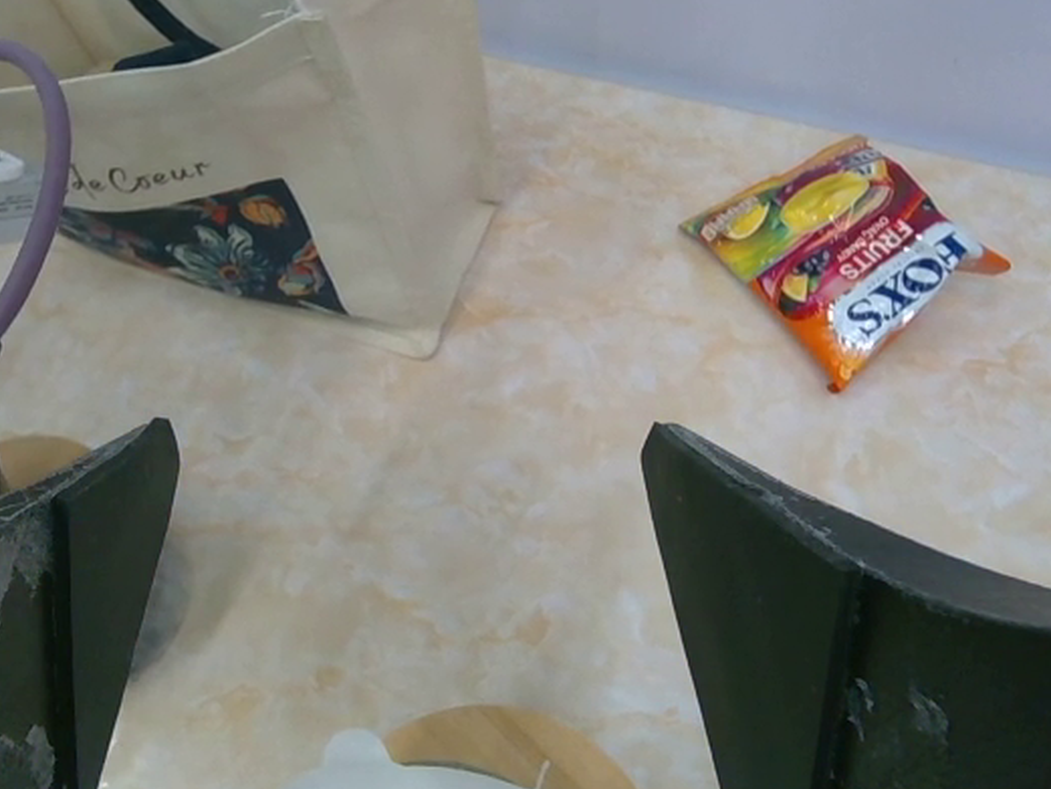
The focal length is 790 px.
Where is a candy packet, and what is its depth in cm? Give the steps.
Position in the image: (840, 241)
Edge pixels: (775, 311), (914, 182)
Apparent size = √((914 − 775)² + (311 − 182)²) = 190 px
Actual size ≈ 10.8 cm
Distance = focal length × actual size ÷ apparent size = 790 × 10.8 ÷ 190 = 44.9 cm
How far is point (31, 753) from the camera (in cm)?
9.4
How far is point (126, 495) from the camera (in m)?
0.123
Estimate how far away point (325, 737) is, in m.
0.401
